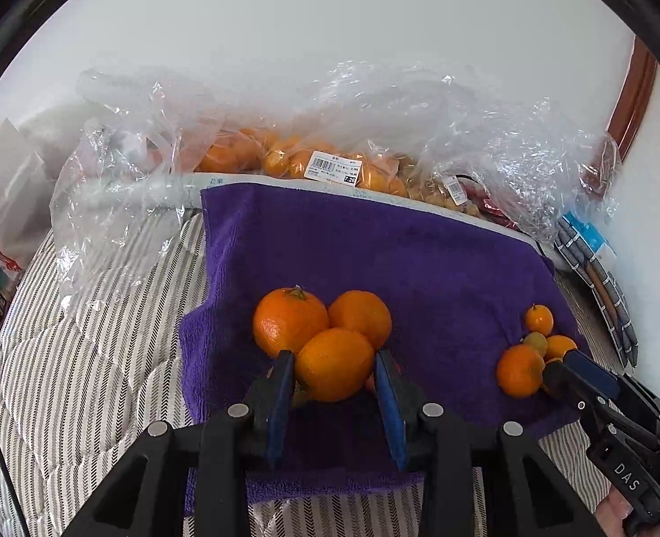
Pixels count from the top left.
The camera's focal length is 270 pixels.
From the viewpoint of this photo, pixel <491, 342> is 19.4 centimeters away.
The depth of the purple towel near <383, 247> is 23.3 centimeters.
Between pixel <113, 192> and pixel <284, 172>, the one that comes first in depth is pixel <113, 192>.
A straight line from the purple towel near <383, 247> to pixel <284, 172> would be 14.0 centimeters long.
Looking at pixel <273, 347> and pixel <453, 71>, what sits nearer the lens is pixel <273, 347>.
